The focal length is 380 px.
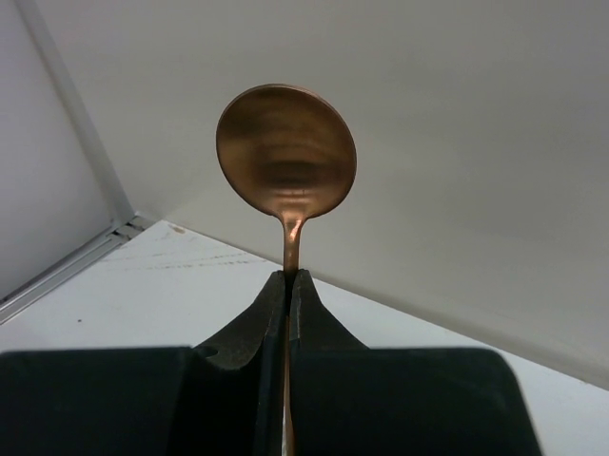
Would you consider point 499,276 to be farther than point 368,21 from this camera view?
Yes

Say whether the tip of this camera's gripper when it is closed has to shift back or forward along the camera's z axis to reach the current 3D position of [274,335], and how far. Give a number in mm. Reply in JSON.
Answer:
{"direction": "back", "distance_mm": 66}

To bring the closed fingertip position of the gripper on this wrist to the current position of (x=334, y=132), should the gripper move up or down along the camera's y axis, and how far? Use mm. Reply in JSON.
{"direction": "up", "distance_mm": 51}

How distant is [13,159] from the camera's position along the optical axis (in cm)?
59.6

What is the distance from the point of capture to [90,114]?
606 mm

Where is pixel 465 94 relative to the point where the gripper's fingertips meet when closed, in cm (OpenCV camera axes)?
(12.8, -12.4, 13.9)

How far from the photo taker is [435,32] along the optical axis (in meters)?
0.275

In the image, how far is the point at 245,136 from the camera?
0.123m

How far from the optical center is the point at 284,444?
0.074 m

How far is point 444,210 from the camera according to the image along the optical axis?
1.164ft

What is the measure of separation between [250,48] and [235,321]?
13.56 inches

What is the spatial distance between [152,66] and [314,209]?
42.8 centimetres

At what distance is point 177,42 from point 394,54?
0.254 m

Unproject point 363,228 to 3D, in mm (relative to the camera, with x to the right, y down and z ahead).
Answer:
(64, -2, 424)

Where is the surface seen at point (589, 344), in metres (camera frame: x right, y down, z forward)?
(0.267, 0.107, 0.351)

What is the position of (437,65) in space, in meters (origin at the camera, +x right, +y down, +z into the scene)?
(0.101, -0.127, 0.287)

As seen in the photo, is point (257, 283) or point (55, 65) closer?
point (257, 283)

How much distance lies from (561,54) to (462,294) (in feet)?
0.788

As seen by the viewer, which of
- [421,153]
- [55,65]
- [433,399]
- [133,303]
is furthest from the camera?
[55,65]

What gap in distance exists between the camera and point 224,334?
0.085 metres

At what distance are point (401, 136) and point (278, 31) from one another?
14.8cm

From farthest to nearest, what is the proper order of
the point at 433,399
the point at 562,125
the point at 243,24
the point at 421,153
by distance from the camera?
the point at 243,24, the point at 421,153, the point at 562,125, the point at 433,399

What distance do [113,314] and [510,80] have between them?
20.42 inches

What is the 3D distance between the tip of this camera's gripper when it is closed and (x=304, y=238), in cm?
34.2

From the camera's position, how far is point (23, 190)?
0.620m

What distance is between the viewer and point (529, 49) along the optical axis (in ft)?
0.822

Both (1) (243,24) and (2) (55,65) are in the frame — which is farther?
(2) (55,65)
